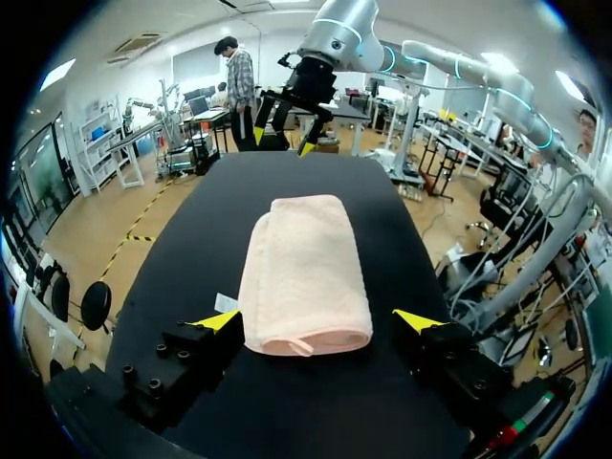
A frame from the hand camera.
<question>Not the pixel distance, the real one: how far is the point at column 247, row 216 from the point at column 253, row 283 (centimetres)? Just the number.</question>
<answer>20.0</answer>
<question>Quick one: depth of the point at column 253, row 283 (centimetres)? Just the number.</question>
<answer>34.5</answer>
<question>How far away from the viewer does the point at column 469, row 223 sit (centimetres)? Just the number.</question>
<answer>176.2</answer>
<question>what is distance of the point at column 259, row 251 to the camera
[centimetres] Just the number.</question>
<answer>40.4</answer>
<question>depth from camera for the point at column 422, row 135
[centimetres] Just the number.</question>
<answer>380.3</answer>
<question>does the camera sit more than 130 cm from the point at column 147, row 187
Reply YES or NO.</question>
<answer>YES</answer>
